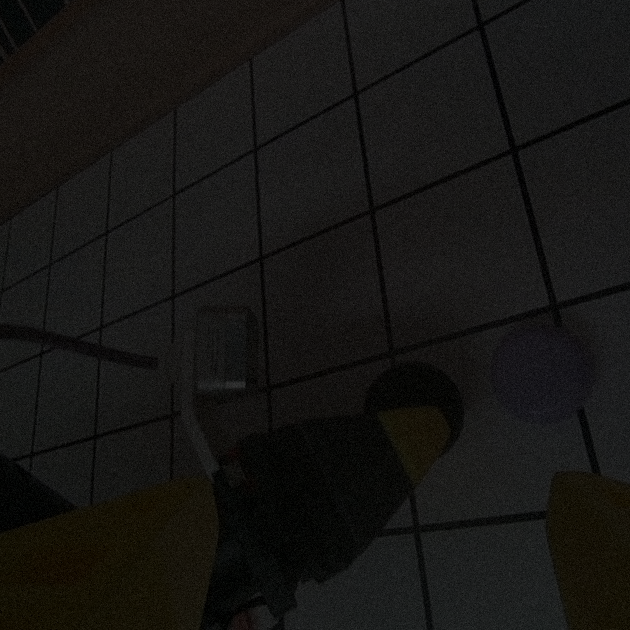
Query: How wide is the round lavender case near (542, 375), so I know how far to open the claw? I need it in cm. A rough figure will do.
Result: 5
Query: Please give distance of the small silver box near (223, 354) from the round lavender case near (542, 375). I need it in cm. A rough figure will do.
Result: 15
